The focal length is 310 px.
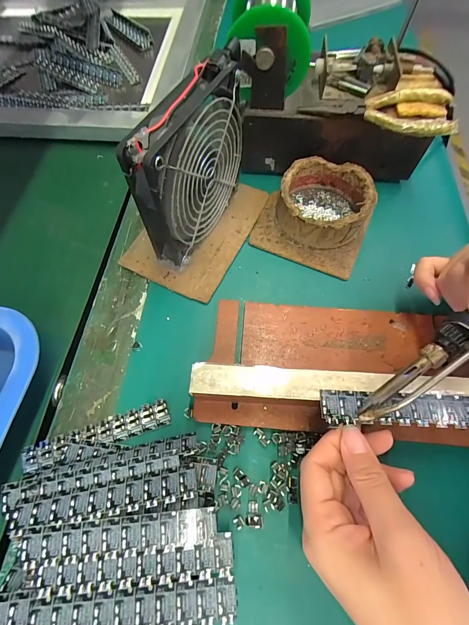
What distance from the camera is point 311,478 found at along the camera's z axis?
182 millimetres

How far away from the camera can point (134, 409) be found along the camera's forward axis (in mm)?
237

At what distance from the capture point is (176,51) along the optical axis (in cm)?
39.0

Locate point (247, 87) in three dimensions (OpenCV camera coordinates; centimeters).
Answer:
(1.2, -19.9, 26.3)

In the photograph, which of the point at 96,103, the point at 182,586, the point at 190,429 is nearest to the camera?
the point at 182,586

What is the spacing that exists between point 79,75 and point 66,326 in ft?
1.219

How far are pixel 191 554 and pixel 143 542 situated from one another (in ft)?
0.092

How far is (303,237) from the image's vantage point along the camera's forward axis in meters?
0.285

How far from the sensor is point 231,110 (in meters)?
0.231

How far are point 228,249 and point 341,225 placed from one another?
104 millimetres

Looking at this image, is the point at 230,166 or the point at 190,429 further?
the point at 230,166

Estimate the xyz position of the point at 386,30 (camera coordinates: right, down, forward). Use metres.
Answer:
(0.282, -0.526, 0.556)

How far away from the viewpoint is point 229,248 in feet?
0.971

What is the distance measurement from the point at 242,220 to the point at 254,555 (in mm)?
269

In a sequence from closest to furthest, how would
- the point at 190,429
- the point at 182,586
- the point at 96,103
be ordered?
1. the point at 182,586
2. the point at 190,429
3. the point at 96,103

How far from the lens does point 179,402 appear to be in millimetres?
239

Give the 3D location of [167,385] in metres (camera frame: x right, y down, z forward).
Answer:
(-0.053, 0.057, 0.244)

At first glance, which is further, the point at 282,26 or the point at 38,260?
the point at 38,260

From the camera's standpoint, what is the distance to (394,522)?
153mm

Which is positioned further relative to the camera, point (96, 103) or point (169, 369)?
point (96, 103)

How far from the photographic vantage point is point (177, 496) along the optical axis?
0.627 feet

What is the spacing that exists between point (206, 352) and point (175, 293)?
0.206 feet

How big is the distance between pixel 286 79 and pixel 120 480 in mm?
332
